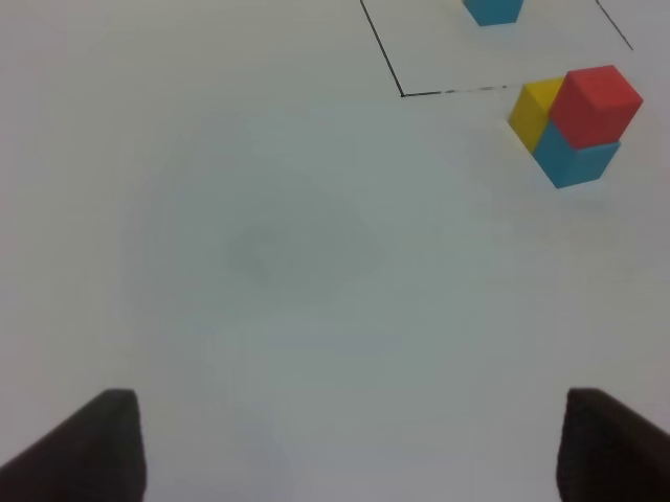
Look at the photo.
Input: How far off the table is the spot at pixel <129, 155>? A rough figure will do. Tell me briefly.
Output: It's 0 cm up.
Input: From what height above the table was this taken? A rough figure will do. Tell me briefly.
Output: The camera is at 35 cm.
